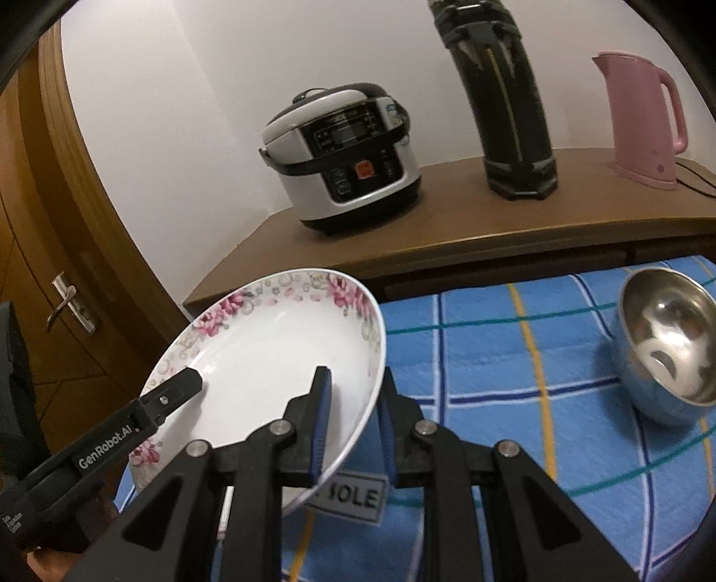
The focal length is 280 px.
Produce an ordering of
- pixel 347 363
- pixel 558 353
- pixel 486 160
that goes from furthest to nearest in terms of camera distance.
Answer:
1. pixel 486 160
2. pixel 558 353
3. pixel 347 363

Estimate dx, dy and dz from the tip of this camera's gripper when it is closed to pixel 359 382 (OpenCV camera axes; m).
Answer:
(0.004, 0.000, -0.002)

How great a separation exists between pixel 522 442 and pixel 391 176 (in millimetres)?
328

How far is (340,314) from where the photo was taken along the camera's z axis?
16.2cm

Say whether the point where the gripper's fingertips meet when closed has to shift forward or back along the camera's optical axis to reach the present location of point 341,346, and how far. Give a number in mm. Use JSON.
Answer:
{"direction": "forward", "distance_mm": 20}

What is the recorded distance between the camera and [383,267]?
12.07 inches

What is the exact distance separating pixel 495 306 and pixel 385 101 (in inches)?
11.51

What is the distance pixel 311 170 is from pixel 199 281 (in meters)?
0.342

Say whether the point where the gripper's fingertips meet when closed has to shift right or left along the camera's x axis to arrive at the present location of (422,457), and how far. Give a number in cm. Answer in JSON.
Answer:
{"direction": "right", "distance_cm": 2.0}

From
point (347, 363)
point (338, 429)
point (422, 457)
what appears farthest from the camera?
point (347, 363)

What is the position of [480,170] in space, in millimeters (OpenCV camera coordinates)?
(246, -254, 425)

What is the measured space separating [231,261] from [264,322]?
1.285ft

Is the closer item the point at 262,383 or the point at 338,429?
the point at 338,429

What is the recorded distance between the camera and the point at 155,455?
0.391ft

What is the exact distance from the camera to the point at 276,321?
0.625 feet

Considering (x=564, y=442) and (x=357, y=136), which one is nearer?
(x=564, y=442)

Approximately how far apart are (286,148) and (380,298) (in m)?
0.230

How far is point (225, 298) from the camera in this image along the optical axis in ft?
0.648

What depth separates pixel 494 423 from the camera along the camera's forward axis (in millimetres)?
156

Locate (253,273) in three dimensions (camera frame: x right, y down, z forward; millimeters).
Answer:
(-152, -52, 412)

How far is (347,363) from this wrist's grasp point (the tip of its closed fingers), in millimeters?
13

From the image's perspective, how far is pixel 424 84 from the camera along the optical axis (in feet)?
1.425

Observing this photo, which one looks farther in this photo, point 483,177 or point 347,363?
point 483,177

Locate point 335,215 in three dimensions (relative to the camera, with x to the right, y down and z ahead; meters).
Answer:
(-0.018, -0.121, 0.350)

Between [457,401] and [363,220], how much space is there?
10.98 inches

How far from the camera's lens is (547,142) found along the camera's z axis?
23.8cm

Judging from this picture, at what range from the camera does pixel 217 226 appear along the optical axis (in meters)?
0.552
